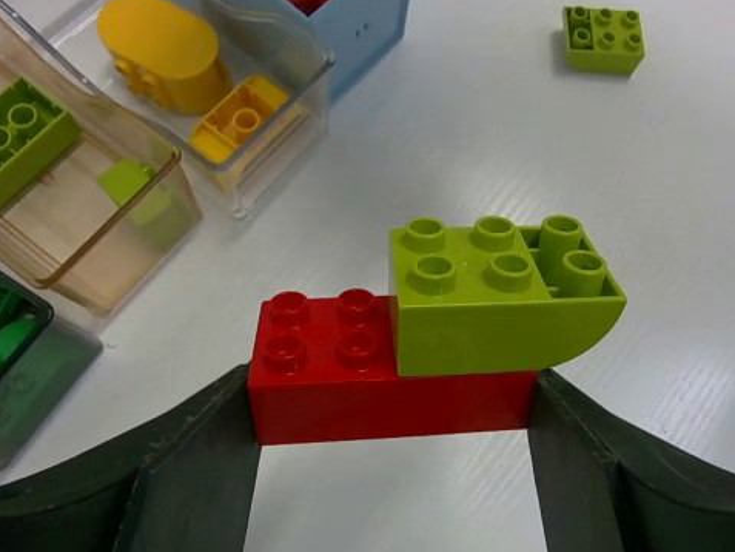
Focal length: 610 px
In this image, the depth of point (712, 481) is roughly 7.3 cm.
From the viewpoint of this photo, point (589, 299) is 11.8 cm away.
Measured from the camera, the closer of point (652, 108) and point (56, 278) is point (56, 278).
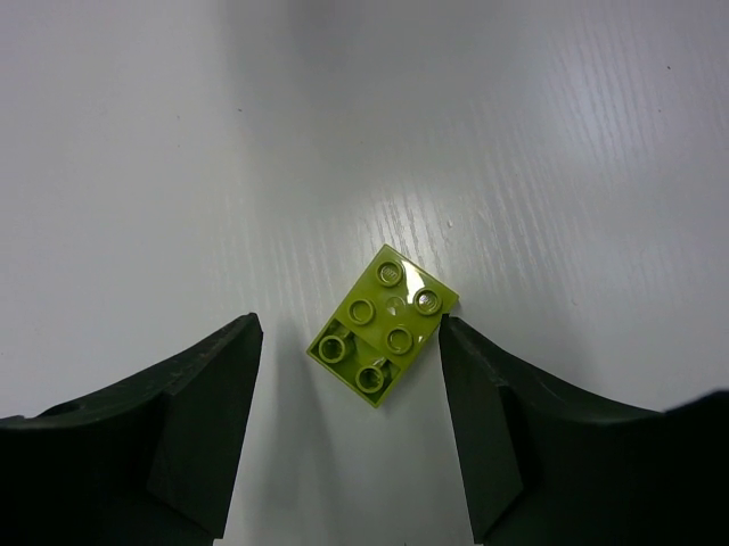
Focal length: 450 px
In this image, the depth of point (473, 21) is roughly 17.4 cm.
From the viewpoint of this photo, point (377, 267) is 15.8 cm away.
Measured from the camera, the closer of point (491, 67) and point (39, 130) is point (491, 67).
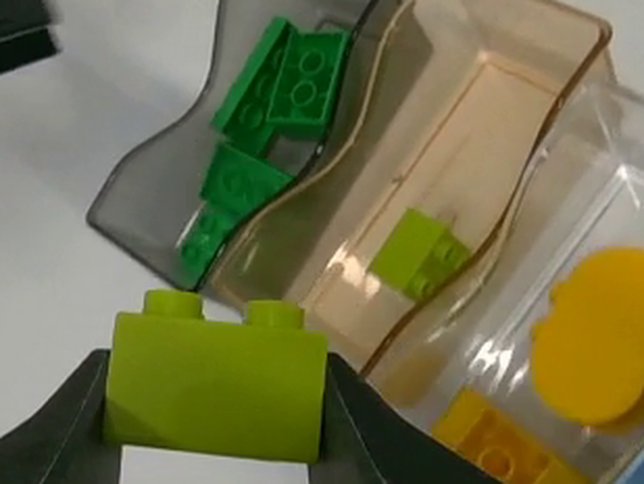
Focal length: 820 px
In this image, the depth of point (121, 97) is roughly 48.0 cm.
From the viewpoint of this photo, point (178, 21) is 47.7 cm away.
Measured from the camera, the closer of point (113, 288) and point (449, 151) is point (449, 151).
